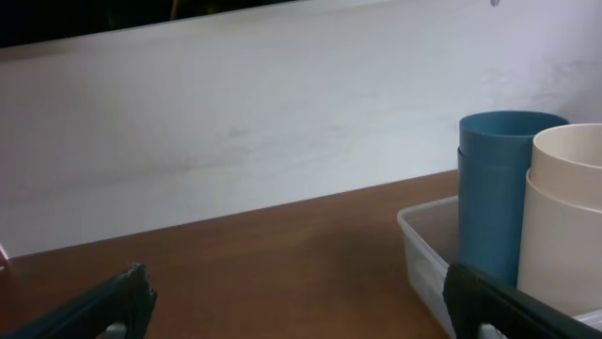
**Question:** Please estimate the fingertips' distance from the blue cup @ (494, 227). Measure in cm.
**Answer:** Roughly 29.2 centimeters.

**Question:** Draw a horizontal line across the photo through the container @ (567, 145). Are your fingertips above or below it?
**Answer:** Below.

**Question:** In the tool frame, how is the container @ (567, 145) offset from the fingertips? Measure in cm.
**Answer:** Right by 22.4 centimeters, then down by 2.1 centimeters, then forward by 16.7 centimeters.

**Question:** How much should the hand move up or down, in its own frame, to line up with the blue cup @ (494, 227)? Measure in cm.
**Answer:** Down by 11.6 centimeters.

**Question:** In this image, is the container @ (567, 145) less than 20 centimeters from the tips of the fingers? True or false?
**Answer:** false

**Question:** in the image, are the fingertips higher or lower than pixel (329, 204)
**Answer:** Lower.

